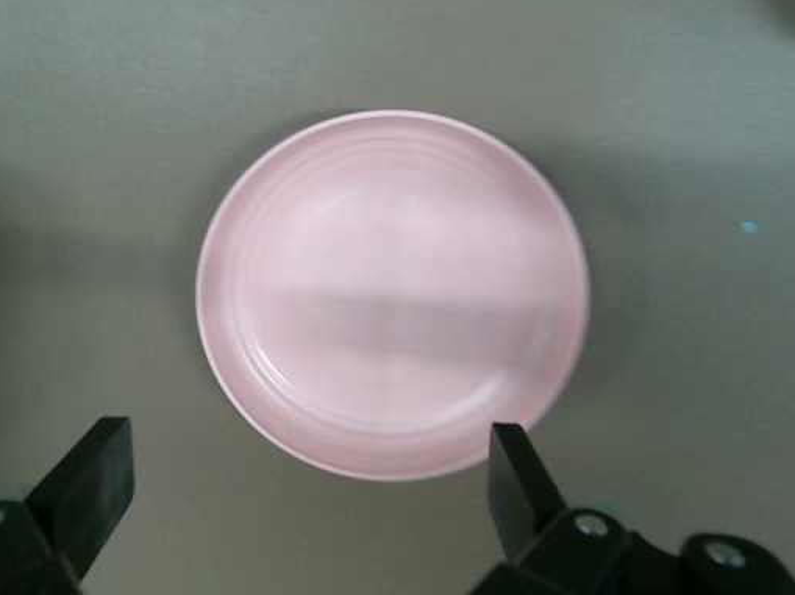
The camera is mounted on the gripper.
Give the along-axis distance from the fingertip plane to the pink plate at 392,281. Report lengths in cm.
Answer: Approximately 16.8 centimetres
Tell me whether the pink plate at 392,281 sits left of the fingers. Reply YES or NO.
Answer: NO
